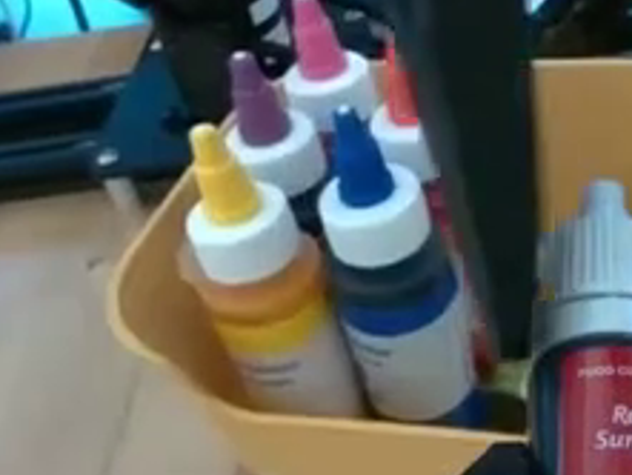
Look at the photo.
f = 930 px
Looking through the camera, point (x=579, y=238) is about 11 centimeters away.
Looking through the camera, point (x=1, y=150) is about 49 centimeters away.
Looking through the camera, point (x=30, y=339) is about 40 centimeters away.
